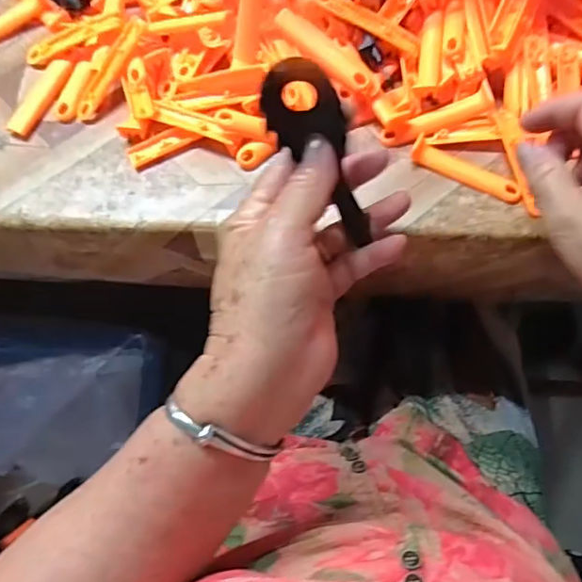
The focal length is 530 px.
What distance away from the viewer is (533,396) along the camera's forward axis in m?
1.02

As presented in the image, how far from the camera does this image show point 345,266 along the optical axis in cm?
30.8

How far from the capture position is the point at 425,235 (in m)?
0.34

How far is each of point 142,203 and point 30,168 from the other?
0.271 feet

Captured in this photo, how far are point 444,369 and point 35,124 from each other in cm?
35.5

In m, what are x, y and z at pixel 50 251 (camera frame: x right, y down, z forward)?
(-0.159, -0.022, 0.397)

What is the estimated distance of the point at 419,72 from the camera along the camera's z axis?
0.37 m

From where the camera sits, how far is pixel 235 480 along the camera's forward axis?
0.803 ft

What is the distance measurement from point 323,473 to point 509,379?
0.20 m

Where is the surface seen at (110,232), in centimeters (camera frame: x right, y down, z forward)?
(-11.2, -3.4, 37.3)

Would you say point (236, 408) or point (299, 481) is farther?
point (299, 481)

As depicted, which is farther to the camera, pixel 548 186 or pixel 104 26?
pixel 104 26

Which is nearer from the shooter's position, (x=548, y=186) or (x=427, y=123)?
(x=548, y=186)

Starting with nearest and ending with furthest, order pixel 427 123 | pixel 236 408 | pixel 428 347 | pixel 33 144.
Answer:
pixel 236 408 < pixel 427 123 < pixel 33 144 < pixel 428 347

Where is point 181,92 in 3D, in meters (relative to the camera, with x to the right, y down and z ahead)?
(-0.069, -0.130, 0.396)

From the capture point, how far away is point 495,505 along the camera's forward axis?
1.217 feet

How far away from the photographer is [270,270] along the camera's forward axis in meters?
0.24

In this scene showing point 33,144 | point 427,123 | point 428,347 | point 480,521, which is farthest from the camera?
point 428,347

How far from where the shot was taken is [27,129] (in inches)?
15.78

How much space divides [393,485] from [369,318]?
0.647 feet

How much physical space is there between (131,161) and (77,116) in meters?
0.05

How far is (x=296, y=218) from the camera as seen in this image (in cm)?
24.9

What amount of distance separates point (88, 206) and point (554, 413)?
959 millimetres
